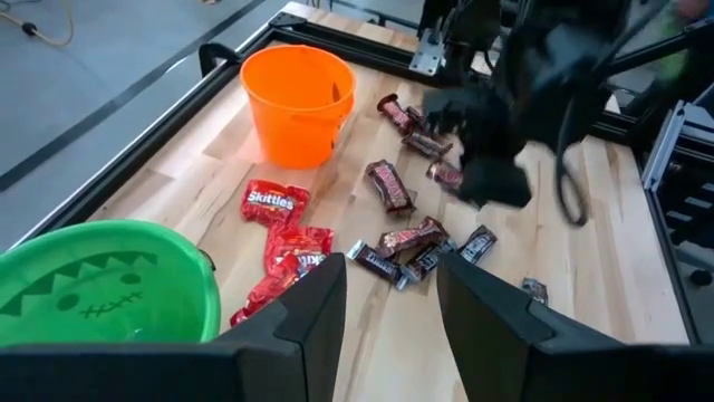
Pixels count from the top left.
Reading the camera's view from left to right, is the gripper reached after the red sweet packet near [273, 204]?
Yes.
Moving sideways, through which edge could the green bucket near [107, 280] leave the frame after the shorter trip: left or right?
Left.
